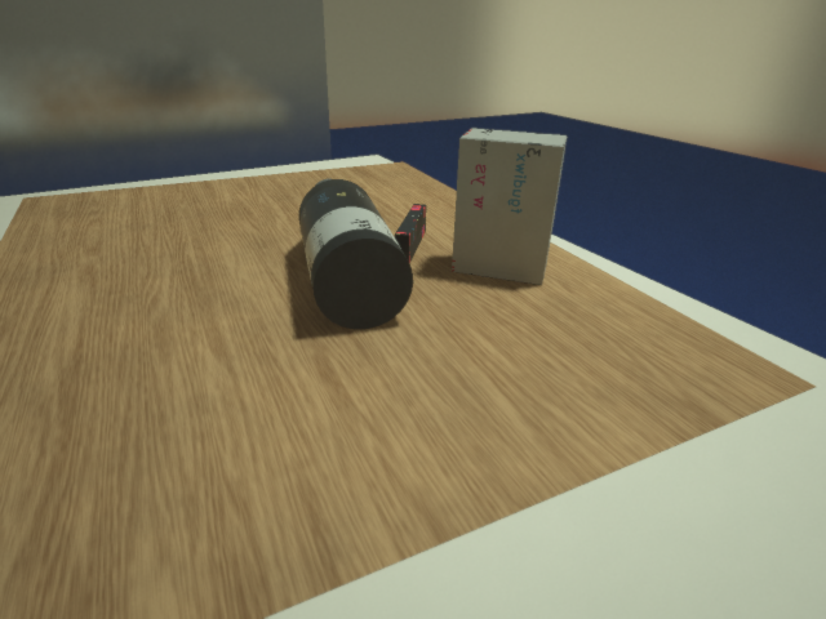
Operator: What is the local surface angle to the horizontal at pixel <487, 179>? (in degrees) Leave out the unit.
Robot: 90
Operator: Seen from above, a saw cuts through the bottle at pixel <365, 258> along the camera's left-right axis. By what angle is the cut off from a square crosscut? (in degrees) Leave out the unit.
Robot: 15
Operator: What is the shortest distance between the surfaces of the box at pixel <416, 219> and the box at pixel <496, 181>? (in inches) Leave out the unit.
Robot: 1.3
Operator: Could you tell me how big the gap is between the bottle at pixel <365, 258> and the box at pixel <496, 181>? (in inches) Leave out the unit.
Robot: 1.8
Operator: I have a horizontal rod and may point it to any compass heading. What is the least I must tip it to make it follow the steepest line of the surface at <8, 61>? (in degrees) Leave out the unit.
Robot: 90
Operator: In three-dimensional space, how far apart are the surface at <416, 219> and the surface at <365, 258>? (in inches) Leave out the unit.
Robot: 5.1
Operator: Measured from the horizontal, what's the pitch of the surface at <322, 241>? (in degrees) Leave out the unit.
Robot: 46
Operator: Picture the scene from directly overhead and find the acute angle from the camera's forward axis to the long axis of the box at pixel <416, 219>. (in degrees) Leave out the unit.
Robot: 10
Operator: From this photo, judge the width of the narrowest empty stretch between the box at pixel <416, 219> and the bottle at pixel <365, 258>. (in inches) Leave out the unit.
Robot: 0.3
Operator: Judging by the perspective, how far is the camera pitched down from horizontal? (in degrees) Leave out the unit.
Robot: 29
